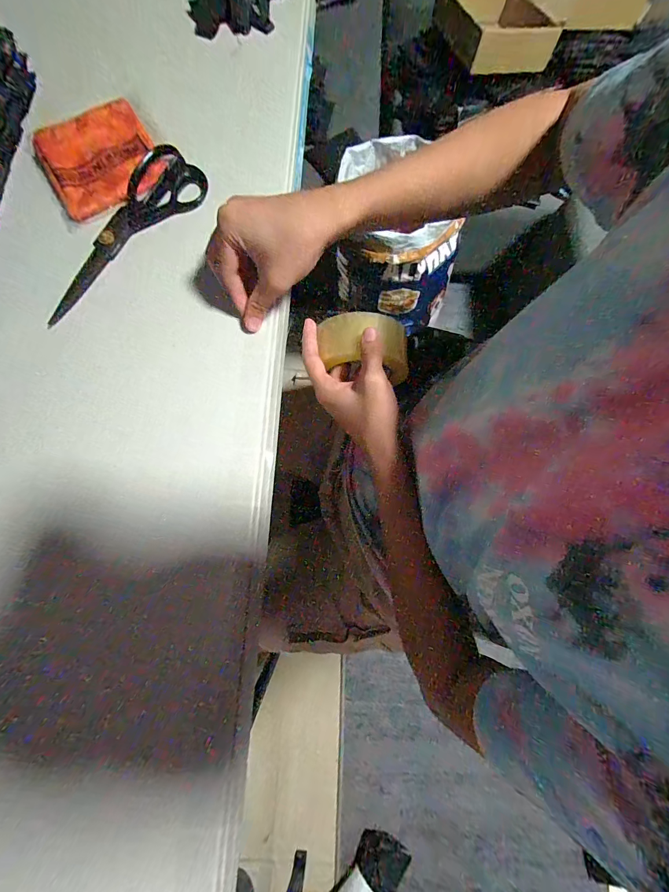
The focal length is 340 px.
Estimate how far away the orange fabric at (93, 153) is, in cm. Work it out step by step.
Edge pixels: (49, 183), (148, 132)
Physical size ~ 12.7 cm
Size in the image = sqrt((148 - 49)**2 + (183 - 132)**2) = 111 px
Distance = focal length * physical size / size in the image = 340 * 12.7 / 111 = 38.9 cm
